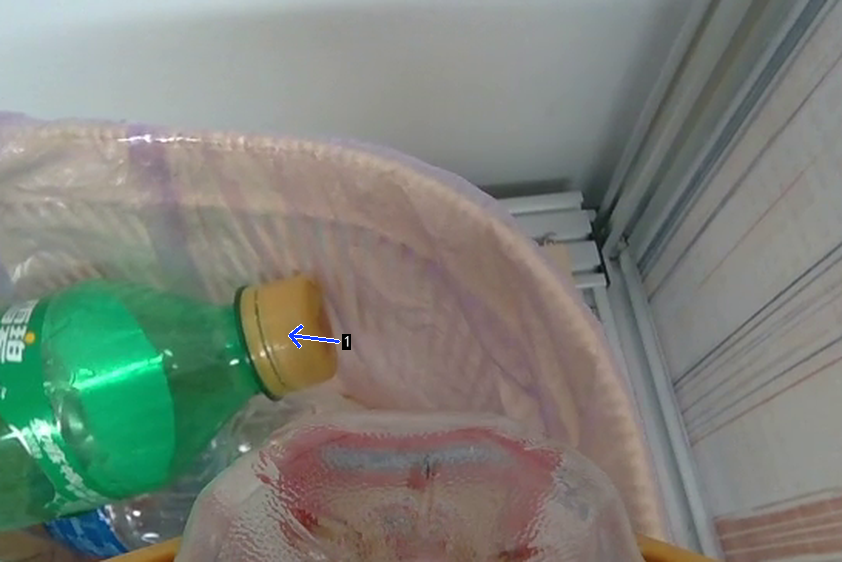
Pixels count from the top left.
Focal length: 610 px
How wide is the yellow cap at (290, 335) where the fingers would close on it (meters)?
0.021 meters
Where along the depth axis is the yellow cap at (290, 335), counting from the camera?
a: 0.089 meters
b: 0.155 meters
b
